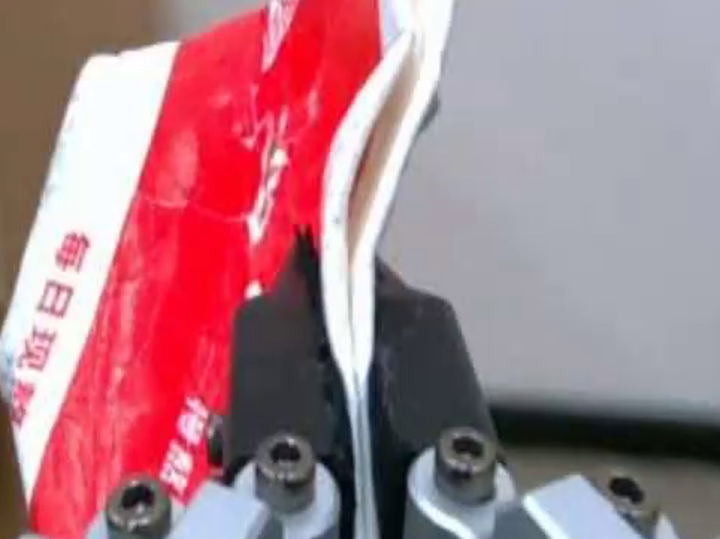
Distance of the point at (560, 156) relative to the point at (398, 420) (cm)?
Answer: A string stretched from the point at (398, 420) to the point at (560, 156) would measure 69.0 cm.
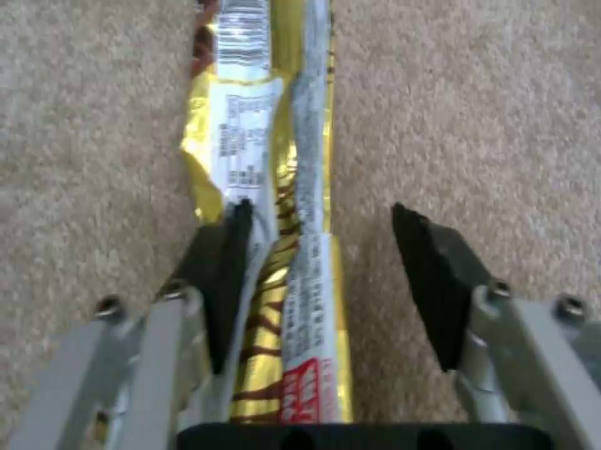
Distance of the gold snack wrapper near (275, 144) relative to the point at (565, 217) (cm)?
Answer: A string stretched from the point at (565, 217) to the gold snack wrapper near (275, 144) would measure 14.3 cm.
